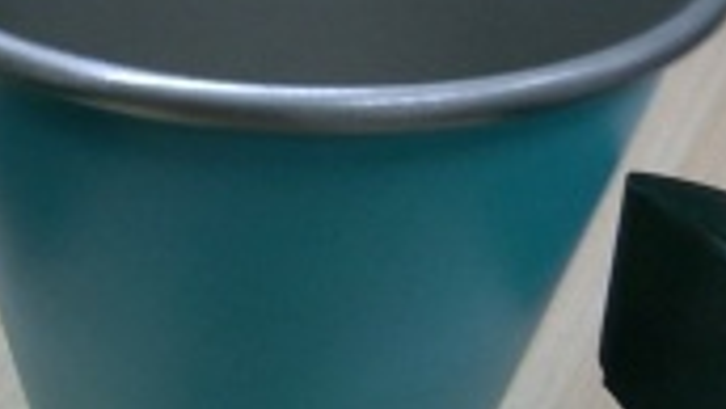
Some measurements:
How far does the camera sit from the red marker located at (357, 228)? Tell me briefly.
I can't find the red marker in this picture.
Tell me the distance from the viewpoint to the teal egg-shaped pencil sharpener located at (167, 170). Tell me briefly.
I can't spot any teal egg-shaped pencil sharpener.
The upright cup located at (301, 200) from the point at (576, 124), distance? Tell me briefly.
approx 2.3 centimetres
